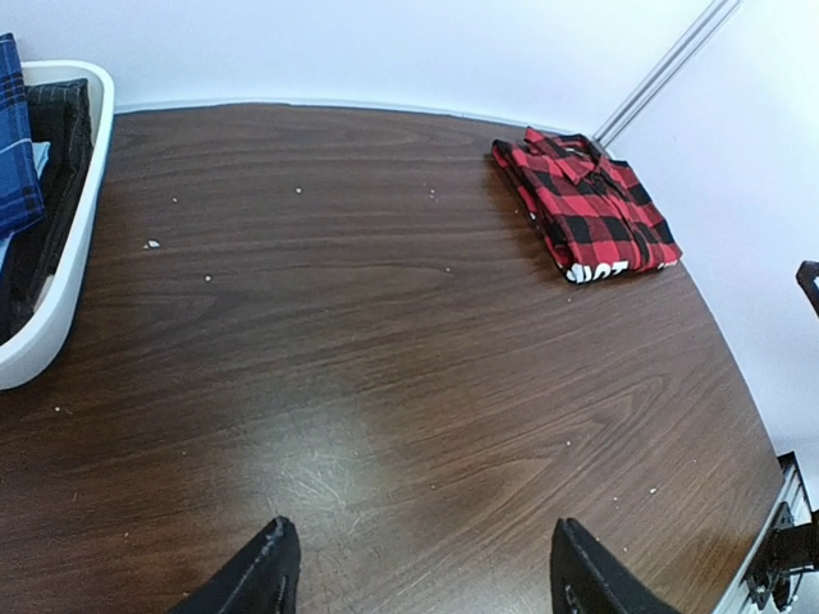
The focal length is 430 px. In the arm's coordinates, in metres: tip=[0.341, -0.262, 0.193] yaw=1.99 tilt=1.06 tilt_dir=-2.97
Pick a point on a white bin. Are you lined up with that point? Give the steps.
White bin: pixel (58, 297)
Going straight down, the gripper lands at: (306, 554)
Offset right in the image ≈ -0.160 m
Offset up in the image ≈ 0.092 m
Image right, in the arm's axes = (cos(yaw), sin(yaw)) = (cos(1.99), sin(1.99)) = (-0.407, 0.913)
Image up, in the arm's axes = (-sin(yaw), cos(yaw)) = (-0.913, -0.407)
Move = offset right × image right + offset up × image up = -0.160 × (-0.407, 0.913) + 0.092 × (-0.913, -0.407) = (-0.019, -0.184) m
Goal = tip + move = (0.341, -0.262) + (-0.019, -0.184) = (0.322, -0.446) m
Length of the move = √((-0.019)² + (-0.184)²) = 0.185 m
Lined up (within 0.02 m)? 0.185 ≥ 0.02, so no
